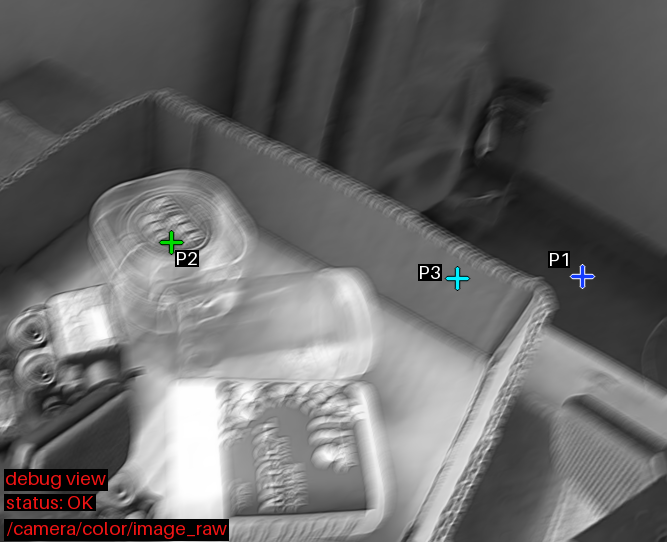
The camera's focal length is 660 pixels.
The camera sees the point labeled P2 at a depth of 31.1 centimetres.
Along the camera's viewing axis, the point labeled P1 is 127.8 centimetres out.
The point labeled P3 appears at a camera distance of 33.9 centimetres.
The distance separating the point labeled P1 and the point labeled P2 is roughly 113.2 centimetres.
